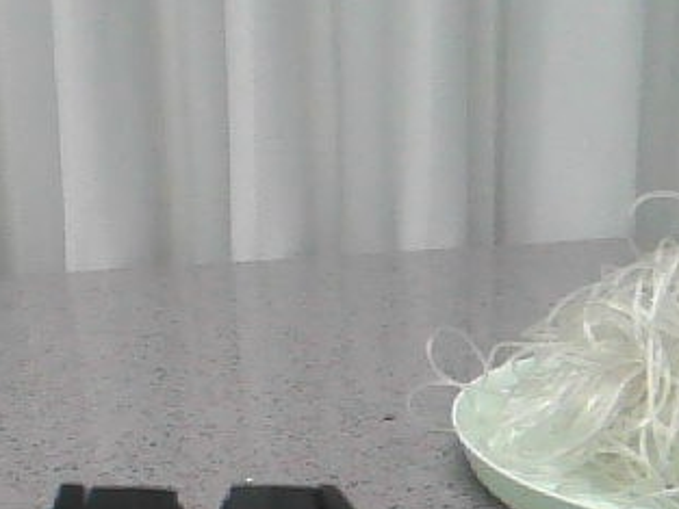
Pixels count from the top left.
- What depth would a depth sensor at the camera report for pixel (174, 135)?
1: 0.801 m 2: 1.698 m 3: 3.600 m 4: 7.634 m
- 1
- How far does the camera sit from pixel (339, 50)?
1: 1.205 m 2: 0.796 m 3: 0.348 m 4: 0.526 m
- 2
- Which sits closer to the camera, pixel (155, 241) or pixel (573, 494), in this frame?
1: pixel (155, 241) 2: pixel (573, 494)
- 2
